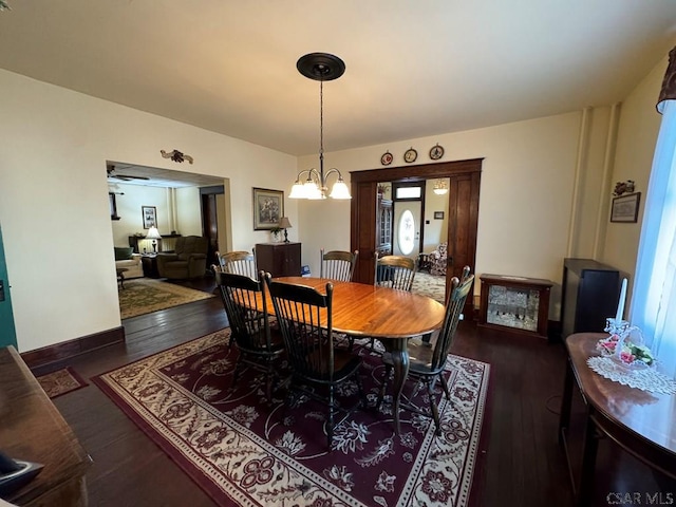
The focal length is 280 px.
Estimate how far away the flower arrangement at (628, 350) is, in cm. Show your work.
Opposite edges: (597, 342), (654, 359)
Physical size ≈ 29.4 cm
Apparent size = √((654 − 597)² + (359 − 342)²) = 59 px
Distance = focal length × physical size ÷ apparent size = 280 × 29.4 ÷ 59 = 139.5 cm
